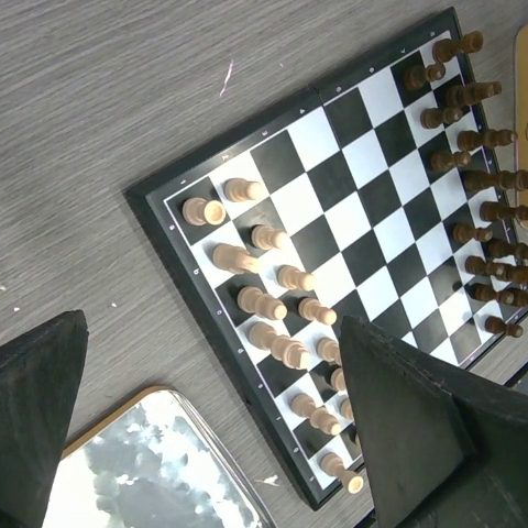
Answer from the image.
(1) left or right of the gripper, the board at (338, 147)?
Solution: right
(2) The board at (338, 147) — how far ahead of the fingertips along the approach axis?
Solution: 0.189 m
